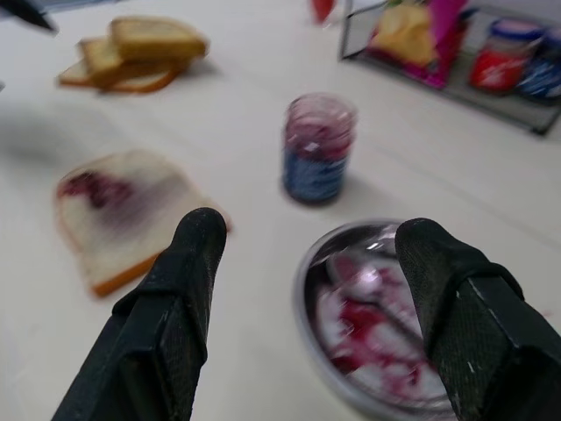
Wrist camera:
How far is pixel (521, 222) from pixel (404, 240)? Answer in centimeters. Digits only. 25.0
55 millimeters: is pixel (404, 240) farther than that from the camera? Yes.
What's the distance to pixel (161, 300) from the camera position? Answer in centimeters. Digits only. 6.6
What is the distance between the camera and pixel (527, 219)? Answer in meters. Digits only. 0.287
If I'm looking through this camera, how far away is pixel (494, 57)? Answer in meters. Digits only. 0.452
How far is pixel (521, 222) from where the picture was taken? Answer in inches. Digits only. 11.2
